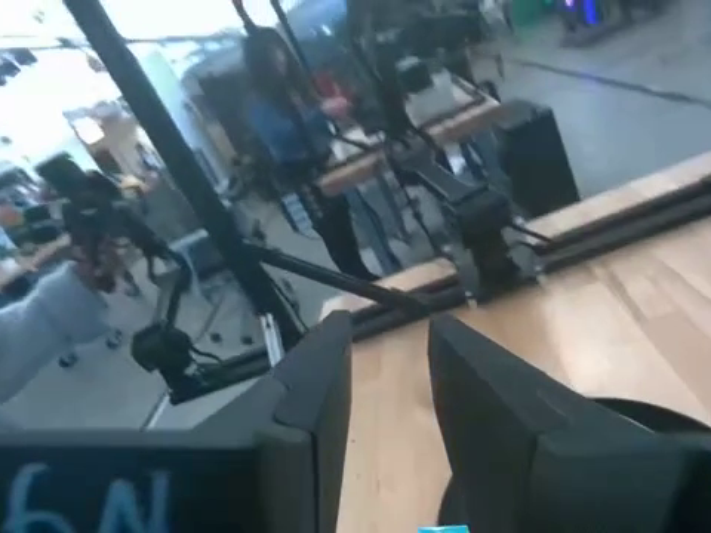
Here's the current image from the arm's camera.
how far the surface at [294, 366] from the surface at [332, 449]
about 0.7 inches
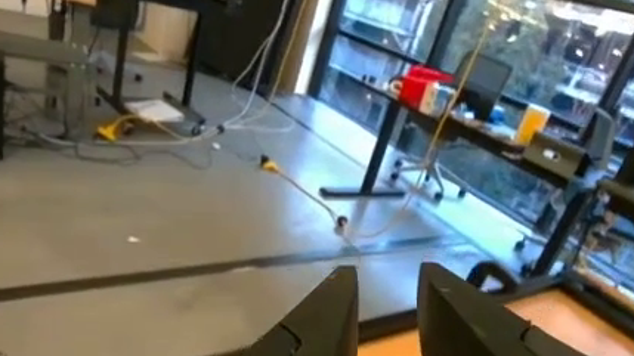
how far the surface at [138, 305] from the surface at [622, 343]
about 62.2 inches
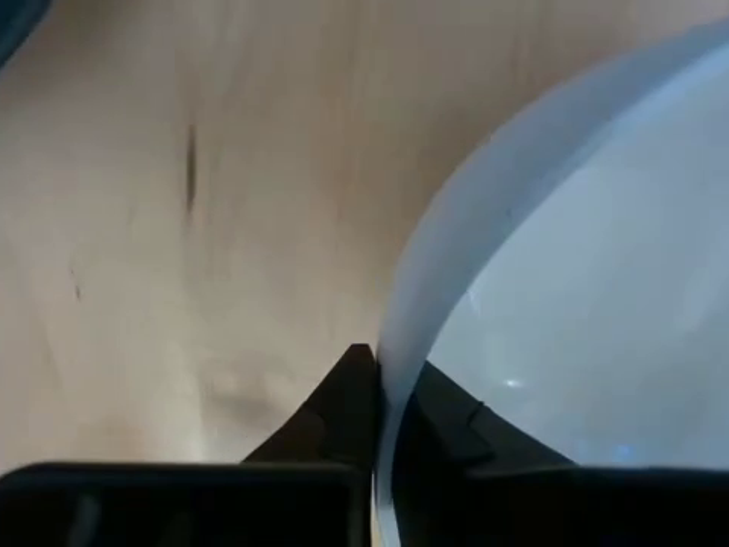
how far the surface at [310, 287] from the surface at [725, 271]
about 4.8 inches
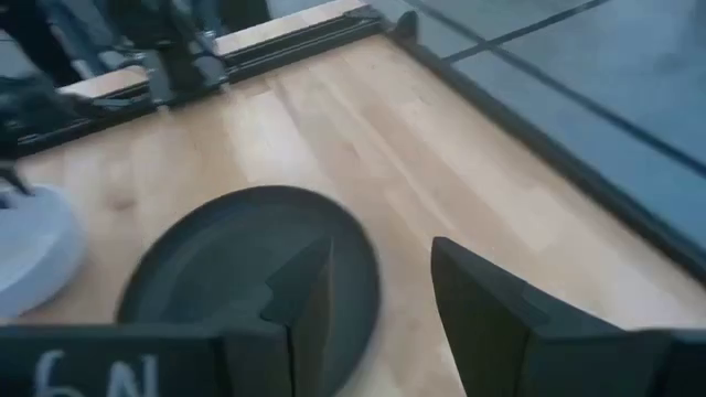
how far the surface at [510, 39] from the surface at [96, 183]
about 95.3 inches
